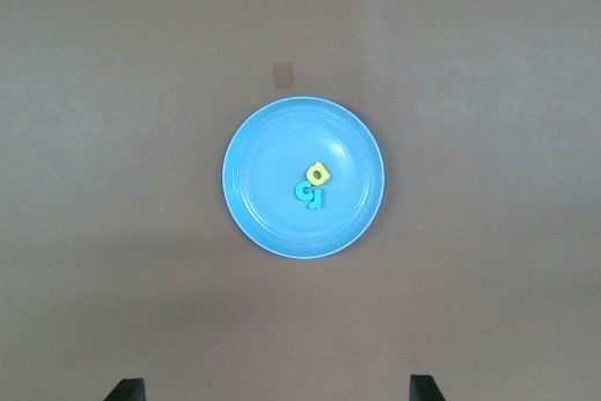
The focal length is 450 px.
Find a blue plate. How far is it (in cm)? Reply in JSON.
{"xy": [296, 133], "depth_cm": 55.2}
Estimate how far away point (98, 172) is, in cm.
58.0
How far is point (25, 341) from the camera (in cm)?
61.9
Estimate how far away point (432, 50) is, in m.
0.54
